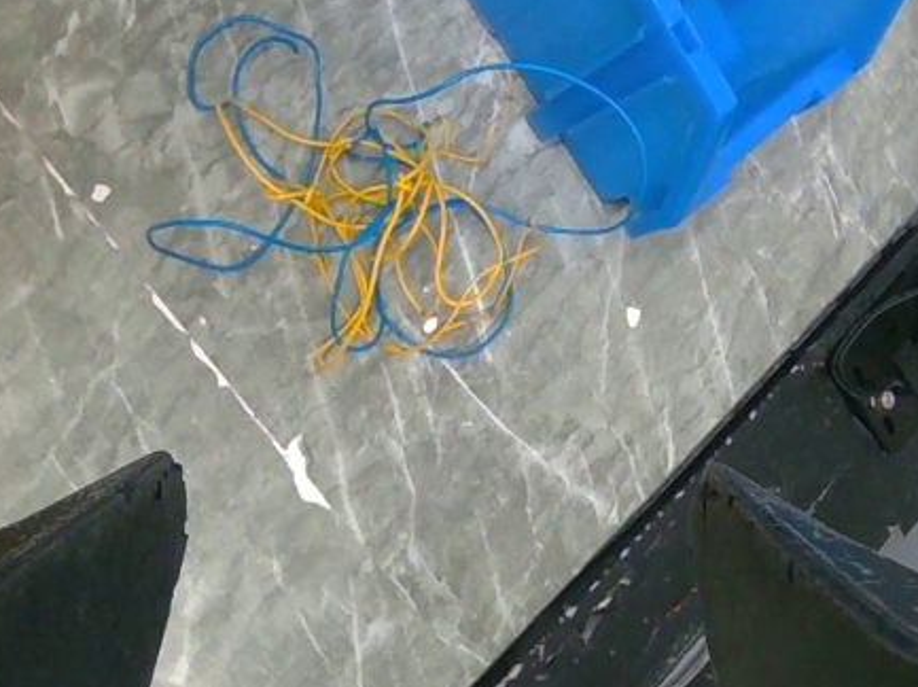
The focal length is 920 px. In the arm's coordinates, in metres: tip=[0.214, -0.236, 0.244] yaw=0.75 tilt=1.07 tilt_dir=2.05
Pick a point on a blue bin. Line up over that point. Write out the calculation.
Blue bin: pixel (779, 56)
Spot straight below the gripper: (202, 475)
Offset right in the picture ≈ 0.271 m
Offset up in the picture ≈ 0.216 m
Picture right, in the arm's axes = (cos(yaw), sin(yaw)) = (cos(0.75), sin(0.75)) = (0.732, 0.682)
Picture up, in the arm's axes = (-sin(yaw), cos(yaw)) = (-0.682, 0.732)
Move = offset right · picture right + offset up · picture up = 0.271 · (0.732, 0.682) + 0.216 · (-0.682, 0.732) = (0.051, 0.343) m
New position = tip + move = (0.214, -0.236) + (0.051, 0.343) = (0.265, 0.107) m
Length of the move = √(0.051² + 0.343²) = 0.347 m
Lined up to begin with (within 0.02 m)? 0.347 ≥ 0.02, so no
